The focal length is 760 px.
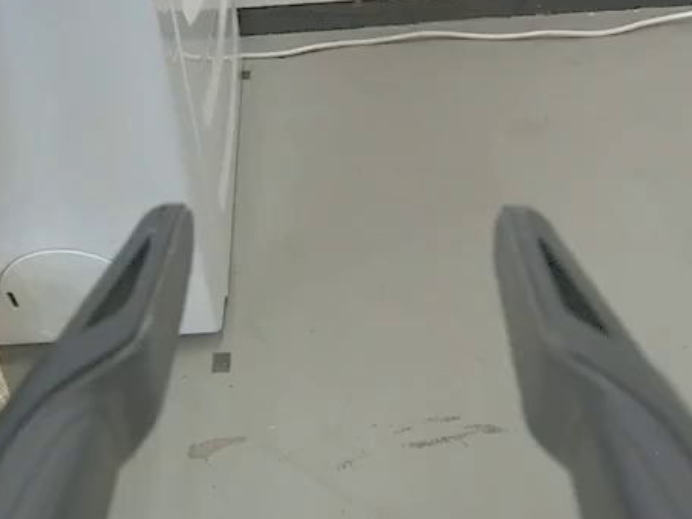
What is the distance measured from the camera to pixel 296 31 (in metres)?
1.037

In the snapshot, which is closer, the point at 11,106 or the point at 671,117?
the point at 11,106

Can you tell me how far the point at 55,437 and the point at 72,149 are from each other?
455mm

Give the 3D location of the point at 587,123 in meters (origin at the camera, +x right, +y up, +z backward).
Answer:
(0.284, 0.161, -0.880)

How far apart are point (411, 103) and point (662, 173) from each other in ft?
0.981

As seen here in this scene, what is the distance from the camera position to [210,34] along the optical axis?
26.58 inches

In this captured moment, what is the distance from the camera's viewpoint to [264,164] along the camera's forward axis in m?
0.853

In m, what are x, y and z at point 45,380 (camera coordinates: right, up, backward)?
(-0.033, -0.013, -0.082)

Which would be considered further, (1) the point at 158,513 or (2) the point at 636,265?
(2) the point at 636,265

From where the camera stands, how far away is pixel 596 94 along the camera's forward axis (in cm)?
91.7

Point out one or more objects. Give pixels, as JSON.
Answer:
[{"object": "plugged-in white cord", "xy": [513, 34]}]

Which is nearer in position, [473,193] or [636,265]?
[636,265]

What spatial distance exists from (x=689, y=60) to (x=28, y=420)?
1.040 metres

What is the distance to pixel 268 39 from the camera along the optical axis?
1.037 meters

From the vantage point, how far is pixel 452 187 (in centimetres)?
81.5

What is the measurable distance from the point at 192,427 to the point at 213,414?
0.020 meters

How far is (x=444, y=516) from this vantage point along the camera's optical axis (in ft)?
1.880

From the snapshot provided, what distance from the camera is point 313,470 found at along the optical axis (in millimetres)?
601
